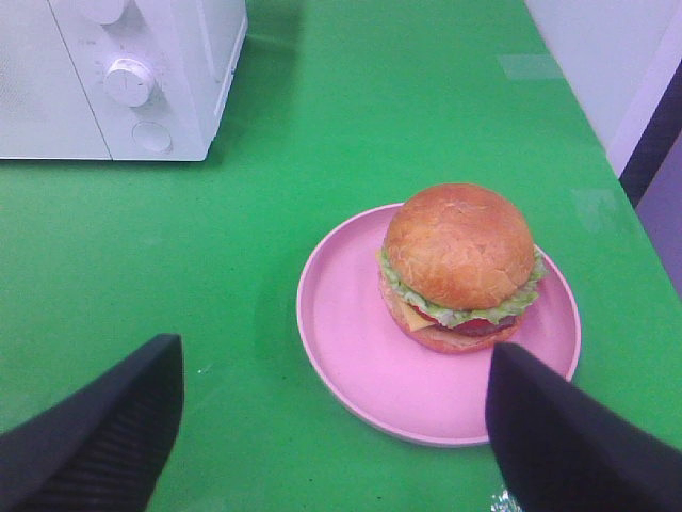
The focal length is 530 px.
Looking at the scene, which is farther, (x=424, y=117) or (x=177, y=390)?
(x=424, y=117)

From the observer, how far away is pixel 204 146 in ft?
1.685

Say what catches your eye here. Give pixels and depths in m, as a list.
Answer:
- burger [458, 251]: 0.347 m
- round pink plate [352, 341]: 0.394 m

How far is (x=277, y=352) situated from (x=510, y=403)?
0.969 feet

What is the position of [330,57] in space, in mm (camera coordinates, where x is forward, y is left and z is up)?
(665, 13, 223)

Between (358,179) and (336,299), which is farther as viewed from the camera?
(358,179)

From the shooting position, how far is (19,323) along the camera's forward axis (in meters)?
0.425

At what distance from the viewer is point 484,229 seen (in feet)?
1.157

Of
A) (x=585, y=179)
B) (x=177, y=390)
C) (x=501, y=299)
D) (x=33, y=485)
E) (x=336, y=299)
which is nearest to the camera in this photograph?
(x=33, y=485)

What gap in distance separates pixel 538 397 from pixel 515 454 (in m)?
0.021

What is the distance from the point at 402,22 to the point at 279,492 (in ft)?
1.947

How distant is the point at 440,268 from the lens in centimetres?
35.0

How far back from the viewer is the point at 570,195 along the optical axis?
487 millimetres

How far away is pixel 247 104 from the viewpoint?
607 mm

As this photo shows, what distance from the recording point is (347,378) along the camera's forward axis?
0.375 m

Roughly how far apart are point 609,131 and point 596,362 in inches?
11.34

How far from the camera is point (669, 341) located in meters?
0.385

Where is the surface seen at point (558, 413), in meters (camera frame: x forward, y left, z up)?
(0.095, -0.039, -0.031)
